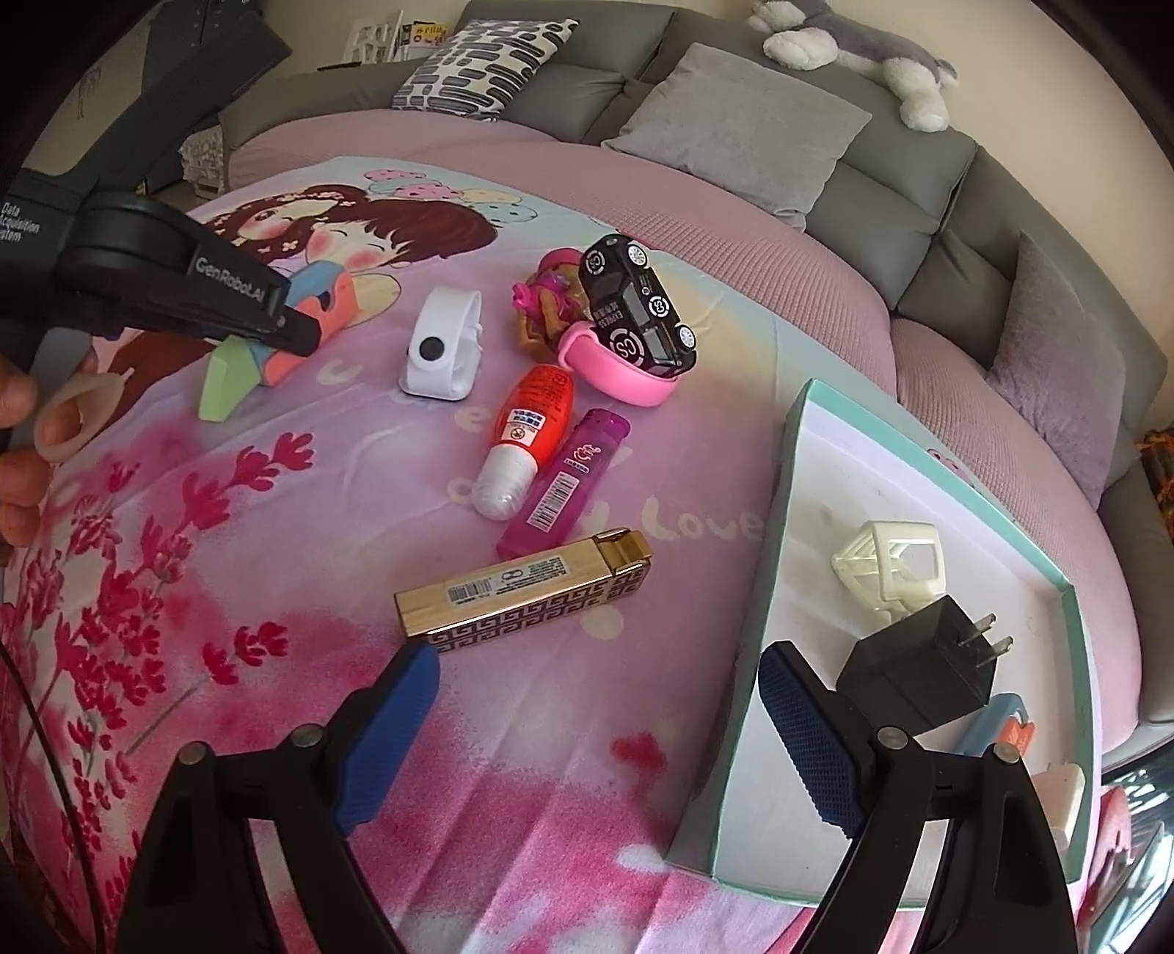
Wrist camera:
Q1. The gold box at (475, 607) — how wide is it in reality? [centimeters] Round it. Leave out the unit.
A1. 2

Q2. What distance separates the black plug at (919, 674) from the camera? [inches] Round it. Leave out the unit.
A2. 4

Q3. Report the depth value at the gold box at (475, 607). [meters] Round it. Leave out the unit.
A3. 0.12

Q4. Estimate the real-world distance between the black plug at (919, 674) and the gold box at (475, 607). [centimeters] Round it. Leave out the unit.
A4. 14

